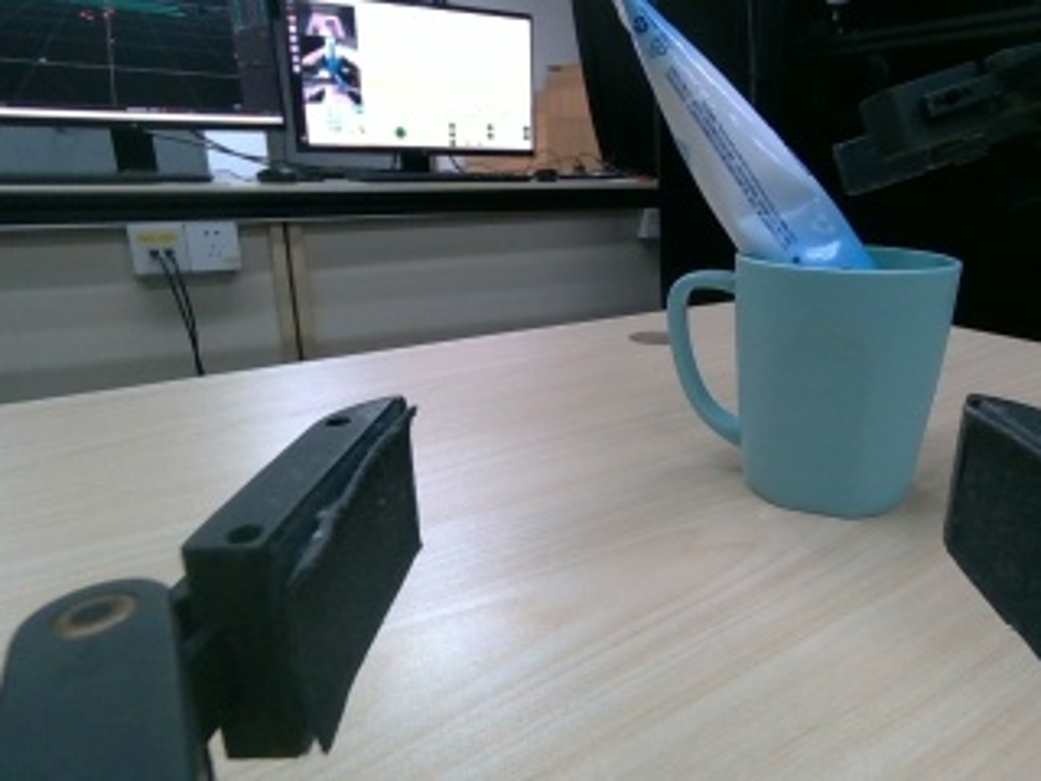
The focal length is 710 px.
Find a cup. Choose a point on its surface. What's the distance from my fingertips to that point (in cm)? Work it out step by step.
Where the fingertips would meet: at (672, 437), depth: about 11.4 cm
Cup: at (844, 330), depth: about 25.9 cm
Ahead = object depth - fingertip depth = 25.9 - 11.4 = 14.5 cm
Right of the fingertips: about 7.6 cm
Down from the fingertips: about -3.0 cm
Distance = sqrt(ahead^2 + right^2 + down^2) = sqrt(14.5^2 + 7.6^2 + (-3.0)^2) = 16.6 cm
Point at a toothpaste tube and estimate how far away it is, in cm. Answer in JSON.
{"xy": [775, 213], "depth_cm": 29.4}
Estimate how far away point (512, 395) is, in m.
0.431
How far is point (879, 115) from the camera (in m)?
0.259
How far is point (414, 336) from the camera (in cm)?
156.5
